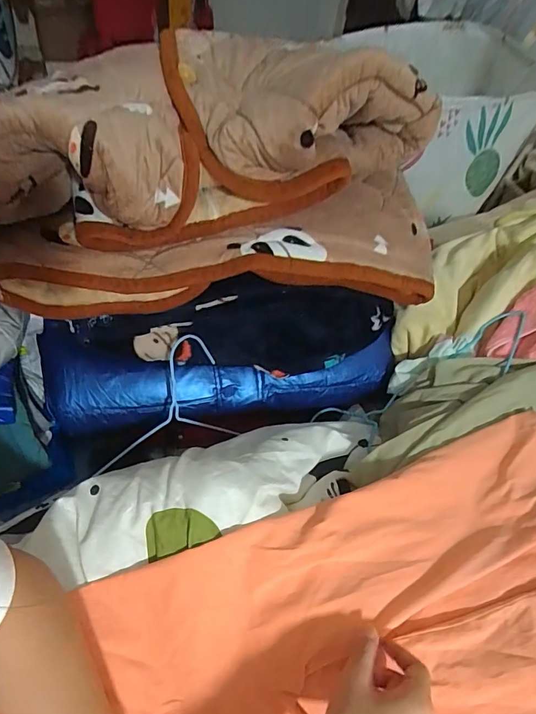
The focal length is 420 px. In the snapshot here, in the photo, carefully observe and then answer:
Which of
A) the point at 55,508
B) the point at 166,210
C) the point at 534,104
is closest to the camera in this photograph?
the point at 55,508

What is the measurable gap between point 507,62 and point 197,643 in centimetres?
144.0

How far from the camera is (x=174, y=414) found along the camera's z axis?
1.672 ft

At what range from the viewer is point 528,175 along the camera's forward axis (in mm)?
1379

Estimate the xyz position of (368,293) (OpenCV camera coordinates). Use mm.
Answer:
(108, -58, 525)

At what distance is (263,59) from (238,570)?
445mm

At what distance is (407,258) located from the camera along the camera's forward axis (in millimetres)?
517

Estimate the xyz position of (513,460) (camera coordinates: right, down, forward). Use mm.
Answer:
(258, 118, 461)

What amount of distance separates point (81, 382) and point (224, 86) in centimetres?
33.1

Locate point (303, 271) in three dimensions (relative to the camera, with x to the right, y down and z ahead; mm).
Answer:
(31, -74, 461)

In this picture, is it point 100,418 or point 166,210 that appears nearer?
point 166,210

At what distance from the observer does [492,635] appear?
34.1 centimetres

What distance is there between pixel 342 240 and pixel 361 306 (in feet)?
0.311

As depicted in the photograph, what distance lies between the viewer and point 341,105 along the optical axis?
0.398 m

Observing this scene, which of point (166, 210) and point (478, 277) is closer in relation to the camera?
point (166, 210)

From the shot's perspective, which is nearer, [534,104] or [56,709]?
[56,709]

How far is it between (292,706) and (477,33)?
1.708 metres

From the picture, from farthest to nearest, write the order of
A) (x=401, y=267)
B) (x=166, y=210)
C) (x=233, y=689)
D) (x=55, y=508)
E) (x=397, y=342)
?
(x=397, y=342) > (x=401, y=267) > (x=166, y=210) > (x=55, y=508) > (x=233, y=689)

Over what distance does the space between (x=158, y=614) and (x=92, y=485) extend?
145 mm

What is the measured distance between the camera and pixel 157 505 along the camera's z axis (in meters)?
0.353

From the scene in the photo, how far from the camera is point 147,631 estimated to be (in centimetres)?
30.1

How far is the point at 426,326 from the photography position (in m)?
0.619

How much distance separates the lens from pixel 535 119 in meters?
1.062
